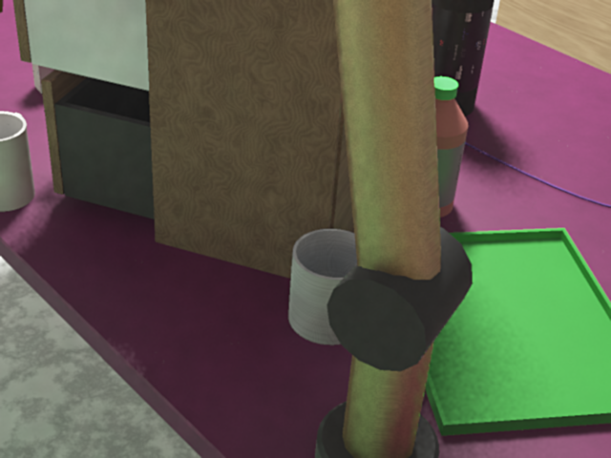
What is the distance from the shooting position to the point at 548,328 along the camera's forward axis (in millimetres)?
957

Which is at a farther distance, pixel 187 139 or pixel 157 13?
pixel 187 139

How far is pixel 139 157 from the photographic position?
100.9 cm

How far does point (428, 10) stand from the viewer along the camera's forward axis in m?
0.569

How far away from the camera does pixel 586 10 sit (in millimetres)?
2262

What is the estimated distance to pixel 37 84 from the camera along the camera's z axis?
1292 mm

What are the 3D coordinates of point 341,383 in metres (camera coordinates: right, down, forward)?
(0.033, 0.144, 0.882)

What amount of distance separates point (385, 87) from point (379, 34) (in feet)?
0.110

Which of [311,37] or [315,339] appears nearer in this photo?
[311,37]

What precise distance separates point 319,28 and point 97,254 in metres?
0.363

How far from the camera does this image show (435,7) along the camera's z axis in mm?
1227

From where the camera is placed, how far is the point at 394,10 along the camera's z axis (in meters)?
0.553

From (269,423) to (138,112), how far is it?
0.511 meters

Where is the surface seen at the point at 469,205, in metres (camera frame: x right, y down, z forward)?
(0.197, -0.028, 1.134)

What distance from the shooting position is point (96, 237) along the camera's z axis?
3.411ft

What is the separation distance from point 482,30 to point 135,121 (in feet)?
1.650

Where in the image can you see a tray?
[523,339]

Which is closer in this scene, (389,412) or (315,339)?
(389,412)
